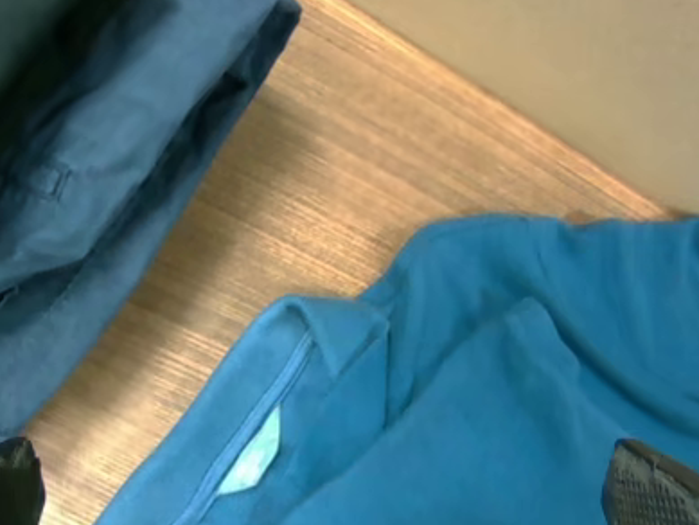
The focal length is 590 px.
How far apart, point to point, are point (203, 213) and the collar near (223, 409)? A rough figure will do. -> 11 centimeters
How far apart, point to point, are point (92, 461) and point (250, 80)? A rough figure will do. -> 19 centimeters
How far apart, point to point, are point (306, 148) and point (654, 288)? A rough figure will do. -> 26 centimeters
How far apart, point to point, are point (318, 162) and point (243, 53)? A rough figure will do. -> 11 centimeters
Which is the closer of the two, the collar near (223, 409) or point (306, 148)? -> The collar near (223, 409)
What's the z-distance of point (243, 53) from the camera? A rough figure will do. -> 25 centimeters
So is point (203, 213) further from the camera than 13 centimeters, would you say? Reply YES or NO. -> YES
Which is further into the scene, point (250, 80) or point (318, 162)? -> Point (318, 162)
